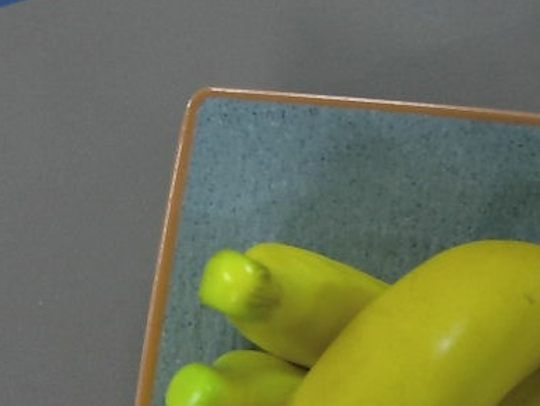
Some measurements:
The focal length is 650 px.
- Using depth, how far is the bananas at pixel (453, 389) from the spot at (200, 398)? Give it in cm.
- 5.8 centimetres
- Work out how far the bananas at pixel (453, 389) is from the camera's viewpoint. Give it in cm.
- 13.3 centimetres
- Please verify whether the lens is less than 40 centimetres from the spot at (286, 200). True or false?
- true
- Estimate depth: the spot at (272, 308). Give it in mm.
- 162 millimetres
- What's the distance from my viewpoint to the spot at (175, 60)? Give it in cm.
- 28.3 centimetres
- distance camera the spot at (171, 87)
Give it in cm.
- 28.0 centimetres
